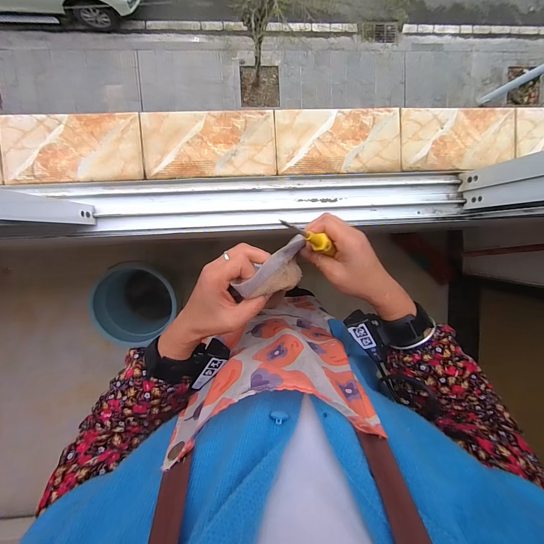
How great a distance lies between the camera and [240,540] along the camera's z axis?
0.15m

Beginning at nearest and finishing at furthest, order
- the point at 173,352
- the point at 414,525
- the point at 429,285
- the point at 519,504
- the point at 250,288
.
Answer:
the point at 414,525
the point at 519,504
the point at 250,288
the point at 173,352
the point at 429,285

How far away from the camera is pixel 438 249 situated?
1.32m

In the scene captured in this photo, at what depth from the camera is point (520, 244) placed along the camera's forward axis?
1.08 m

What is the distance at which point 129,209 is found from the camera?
408 mm

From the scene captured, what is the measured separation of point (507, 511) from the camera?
0.593 ft

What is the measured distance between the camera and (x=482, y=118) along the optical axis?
0.45 meters

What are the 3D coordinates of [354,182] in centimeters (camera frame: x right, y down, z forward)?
(12.6, -13.7, 43.1)

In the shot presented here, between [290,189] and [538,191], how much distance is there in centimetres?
30.1

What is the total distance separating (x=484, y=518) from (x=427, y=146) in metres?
0.45

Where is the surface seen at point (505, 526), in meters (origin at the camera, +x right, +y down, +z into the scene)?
(0.143, 0.155, 0.172)

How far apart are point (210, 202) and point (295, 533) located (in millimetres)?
372

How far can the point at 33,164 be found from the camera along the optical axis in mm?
404

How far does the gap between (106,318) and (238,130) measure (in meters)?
1.01

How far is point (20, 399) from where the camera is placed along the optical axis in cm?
148.9

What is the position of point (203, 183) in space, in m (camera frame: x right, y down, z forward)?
(-0.100, -0.130, 0.414)

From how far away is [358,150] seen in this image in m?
0.43

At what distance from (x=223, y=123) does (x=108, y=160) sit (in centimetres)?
17.6

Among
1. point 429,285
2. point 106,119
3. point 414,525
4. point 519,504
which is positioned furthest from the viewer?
point 429,285

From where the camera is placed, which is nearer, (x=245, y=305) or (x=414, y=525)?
(x=414, y=525)

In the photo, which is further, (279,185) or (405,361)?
(279,185)

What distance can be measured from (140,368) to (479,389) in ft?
1.27

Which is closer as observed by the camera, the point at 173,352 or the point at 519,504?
the point at 519,504
